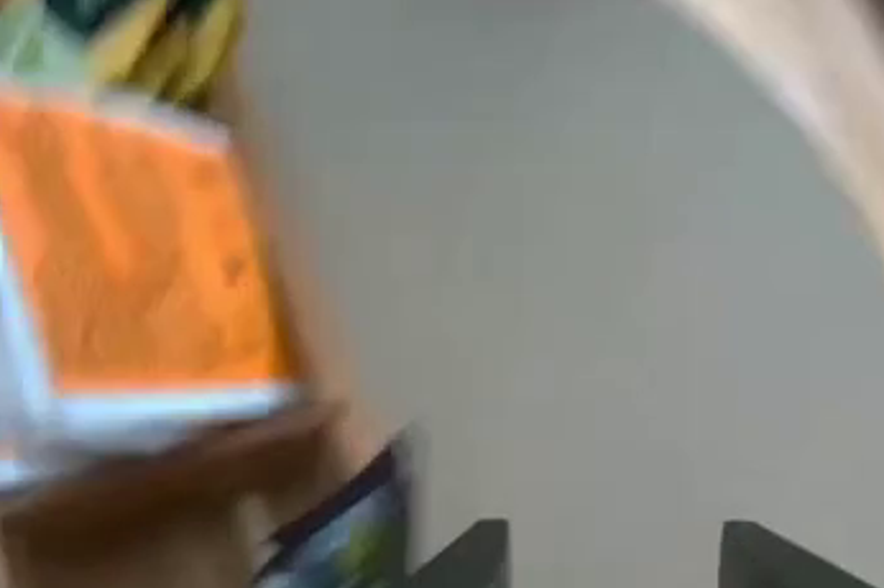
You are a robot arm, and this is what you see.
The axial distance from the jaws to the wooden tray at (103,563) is 6.6 cm.
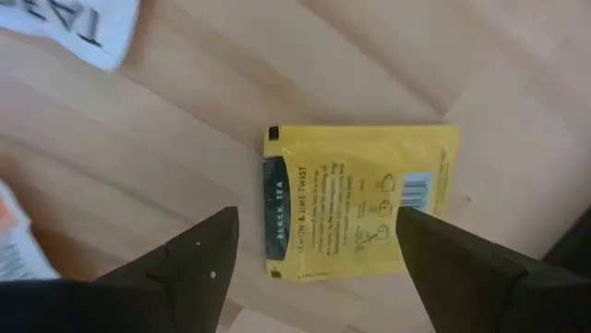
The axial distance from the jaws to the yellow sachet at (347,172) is 1.3 cm.
